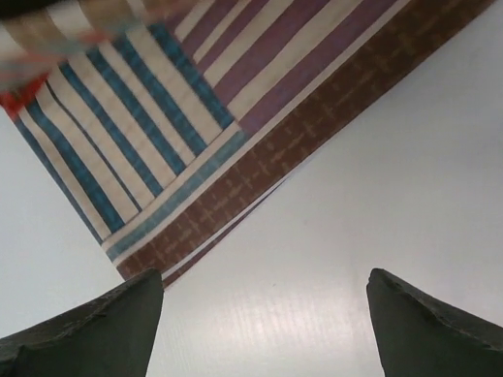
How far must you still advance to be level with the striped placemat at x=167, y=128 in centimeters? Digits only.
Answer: 13.2
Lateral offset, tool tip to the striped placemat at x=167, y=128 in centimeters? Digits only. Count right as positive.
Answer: -6.5
